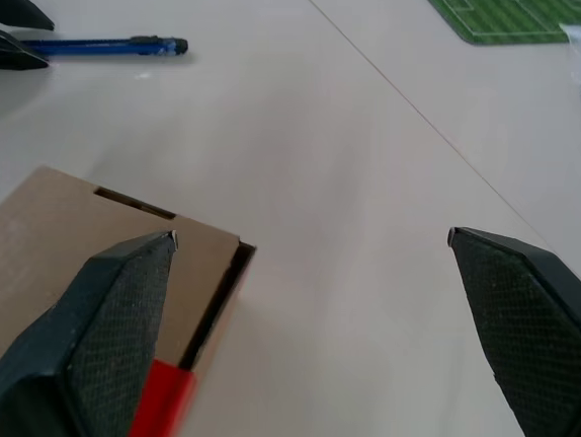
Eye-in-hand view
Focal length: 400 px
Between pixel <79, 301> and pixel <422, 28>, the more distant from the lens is pixel <422, 28>.
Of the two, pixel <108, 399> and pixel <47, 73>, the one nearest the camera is pixel <108, 399>.
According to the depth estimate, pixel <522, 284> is 3in from the camera.
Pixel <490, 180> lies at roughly 11in from the camera.
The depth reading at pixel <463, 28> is 15in.
